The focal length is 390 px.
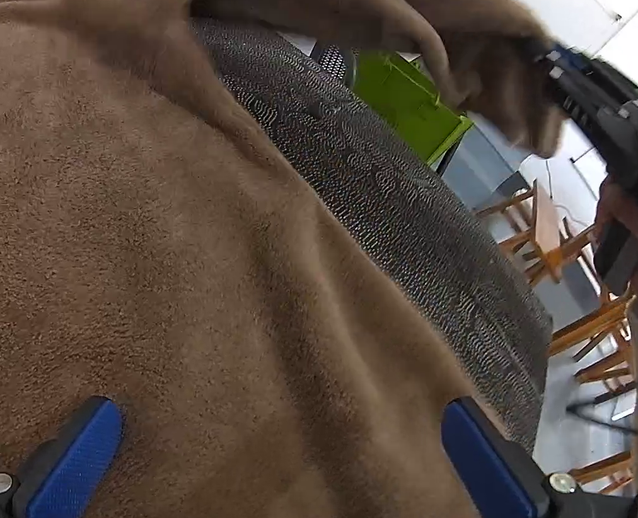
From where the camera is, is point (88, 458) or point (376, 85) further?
point (376, 85)

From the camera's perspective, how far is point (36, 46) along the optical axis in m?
0.148

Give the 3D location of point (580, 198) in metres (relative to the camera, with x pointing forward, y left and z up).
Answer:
(2.746, -2.241, 0.552)

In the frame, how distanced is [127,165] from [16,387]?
9.7 cm

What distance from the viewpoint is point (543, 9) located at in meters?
1.983

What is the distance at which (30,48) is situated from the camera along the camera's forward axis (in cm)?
14.5

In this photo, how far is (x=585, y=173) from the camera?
275.0cm

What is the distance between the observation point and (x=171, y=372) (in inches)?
4.37

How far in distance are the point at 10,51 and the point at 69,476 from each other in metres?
0.209

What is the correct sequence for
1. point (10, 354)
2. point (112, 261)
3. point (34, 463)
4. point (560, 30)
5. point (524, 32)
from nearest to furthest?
point (34, 463) → point (10, 354) → point (112, 261) → point (524, 32) → point (560, 30)

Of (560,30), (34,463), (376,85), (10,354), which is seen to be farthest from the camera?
(560,30)

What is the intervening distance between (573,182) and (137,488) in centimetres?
359.8

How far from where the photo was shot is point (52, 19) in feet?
0.525

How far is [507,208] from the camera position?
2335 mm

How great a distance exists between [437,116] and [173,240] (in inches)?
36.10

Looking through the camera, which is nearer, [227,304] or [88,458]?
[88,458]

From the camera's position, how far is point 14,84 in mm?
129

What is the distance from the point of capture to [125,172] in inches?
5.48

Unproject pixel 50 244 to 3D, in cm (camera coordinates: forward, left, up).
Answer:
(10.8, 9.0, 0.6)

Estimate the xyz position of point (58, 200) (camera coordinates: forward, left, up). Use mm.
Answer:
(117, 94, 23)

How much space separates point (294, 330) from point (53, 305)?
83 mm

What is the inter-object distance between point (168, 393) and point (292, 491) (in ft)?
0.167

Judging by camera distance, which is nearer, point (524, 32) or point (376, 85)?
point (524, 32)
